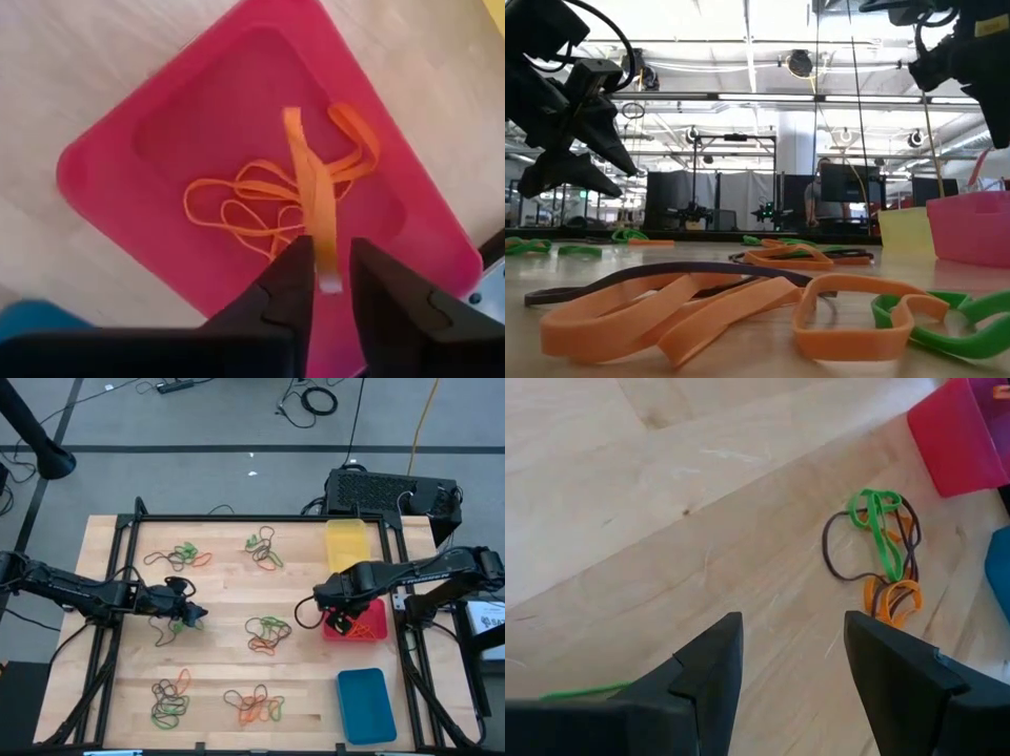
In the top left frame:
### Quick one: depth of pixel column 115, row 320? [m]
It's about 0.259 m away.

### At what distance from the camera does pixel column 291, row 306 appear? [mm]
Close to 65 mm.

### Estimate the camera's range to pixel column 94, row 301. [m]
0.252 m.

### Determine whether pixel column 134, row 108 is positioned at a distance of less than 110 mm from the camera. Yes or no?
no

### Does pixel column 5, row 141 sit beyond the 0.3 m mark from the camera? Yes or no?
no

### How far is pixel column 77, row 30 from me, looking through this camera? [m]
Close to 0.197 m.

